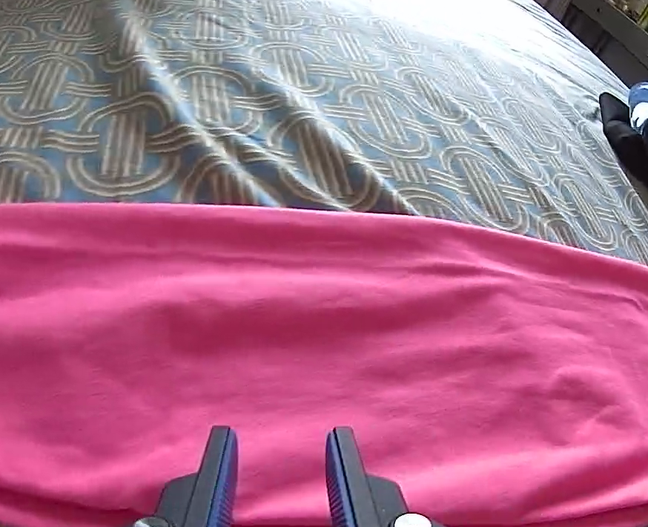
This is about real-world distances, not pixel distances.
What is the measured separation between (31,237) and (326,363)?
14.8 centimetres

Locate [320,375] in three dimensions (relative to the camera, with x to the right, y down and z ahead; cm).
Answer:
(-0.1, 4.7, 18.7)

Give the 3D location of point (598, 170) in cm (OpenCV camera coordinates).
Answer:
(30.7, -11.4, 43.7)

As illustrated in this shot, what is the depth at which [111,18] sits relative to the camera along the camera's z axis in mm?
313

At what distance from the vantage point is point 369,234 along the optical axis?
23.5 cm

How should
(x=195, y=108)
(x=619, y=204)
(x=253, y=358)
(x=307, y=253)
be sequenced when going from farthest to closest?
(x=619, y=204), (x=195, y=108), (x=307, y=253), (x=253, y=358)

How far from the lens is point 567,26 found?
222.1cm

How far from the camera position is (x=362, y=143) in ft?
0.991

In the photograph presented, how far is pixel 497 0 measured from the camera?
0.877 meters

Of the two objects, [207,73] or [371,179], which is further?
[207,73]

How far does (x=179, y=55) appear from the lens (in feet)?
1.037

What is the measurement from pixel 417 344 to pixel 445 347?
0.015 m

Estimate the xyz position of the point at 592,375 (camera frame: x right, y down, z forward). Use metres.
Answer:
(0.163, 0.060, 0.233)

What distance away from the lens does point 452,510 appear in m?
0.161

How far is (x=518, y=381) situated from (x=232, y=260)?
0.154 metres

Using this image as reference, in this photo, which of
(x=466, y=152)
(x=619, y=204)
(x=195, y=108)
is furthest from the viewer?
(x=619, y=204)

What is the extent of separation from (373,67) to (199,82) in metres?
0.161

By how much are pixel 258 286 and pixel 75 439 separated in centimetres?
10.3

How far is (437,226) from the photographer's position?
0.251m

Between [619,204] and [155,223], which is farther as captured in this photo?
[619,204]

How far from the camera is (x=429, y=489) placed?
16.5 centimetres

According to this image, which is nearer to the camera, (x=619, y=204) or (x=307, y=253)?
(x=307, y=253)

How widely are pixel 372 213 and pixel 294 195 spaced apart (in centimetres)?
4.6
